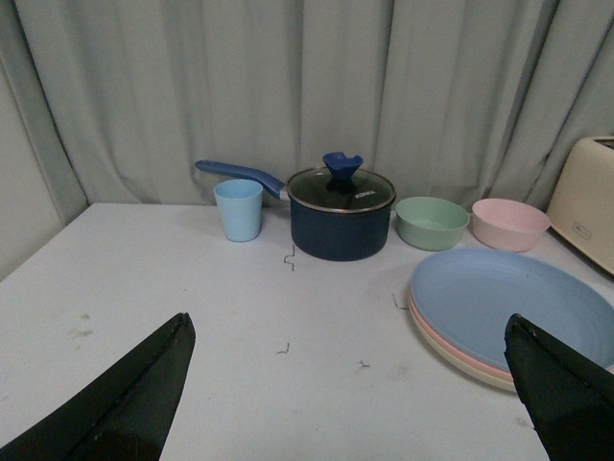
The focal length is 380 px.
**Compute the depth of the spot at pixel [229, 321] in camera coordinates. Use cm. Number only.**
46.9

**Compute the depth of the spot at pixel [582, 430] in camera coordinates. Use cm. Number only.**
7.6

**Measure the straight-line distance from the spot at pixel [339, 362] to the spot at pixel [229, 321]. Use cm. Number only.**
14.4

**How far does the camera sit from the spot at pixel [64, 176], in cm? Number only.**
66.2

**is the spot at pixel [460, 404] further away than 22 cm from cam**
Yes.

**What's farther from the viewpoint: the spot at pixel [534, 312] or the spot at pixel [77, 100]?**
spot at pixel [77, 100]

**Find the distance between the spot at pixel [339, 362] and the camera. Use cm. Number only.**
41.5

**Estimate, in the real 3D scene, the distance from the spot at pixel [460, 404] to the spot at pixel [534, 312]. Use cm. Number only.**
18.5

